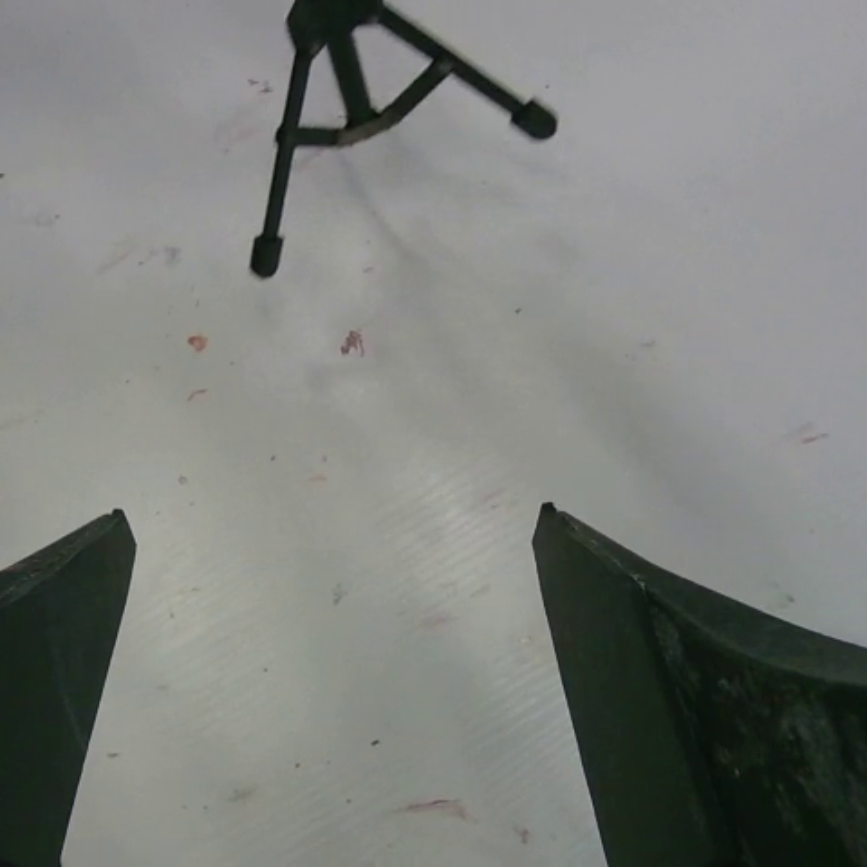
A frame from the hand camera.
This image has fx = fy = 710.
Find the depth of the tripod stand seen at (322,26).
[a] 484 mm
[b] 326 mm
[c] 219 mm
[d] 719 mm
b
How far is the tripod stand laterally from where the fingertips are in millimeters?
10 mm left
